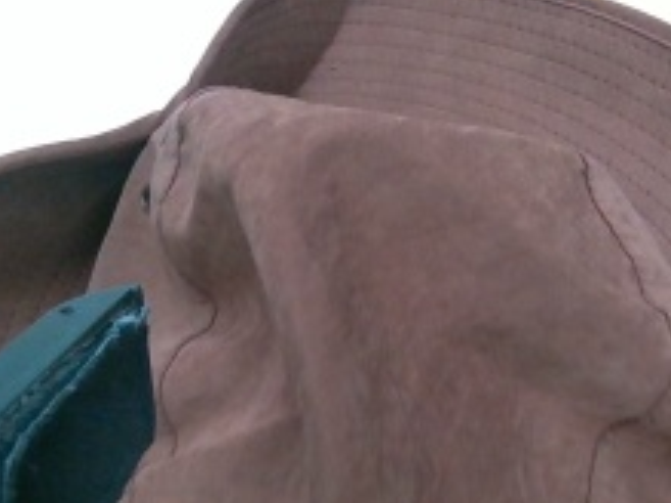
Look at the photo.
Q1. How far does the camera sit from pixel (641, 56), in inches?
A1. That's 10.0 inches.

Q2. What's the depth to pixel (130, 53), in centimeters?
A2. About 32.6 centimeters from the camera.

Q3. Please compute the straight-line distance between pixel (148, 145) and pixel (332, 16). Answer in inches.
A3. The distance is about 4.5 inches.

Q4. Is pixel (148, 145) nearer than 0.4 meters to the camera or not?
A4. yes

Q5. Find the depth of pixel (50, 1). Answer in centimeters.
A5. The camera is 34.5 centimeters from pixel (50, 1).

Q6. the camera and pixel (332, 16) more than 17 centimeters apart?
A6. yes

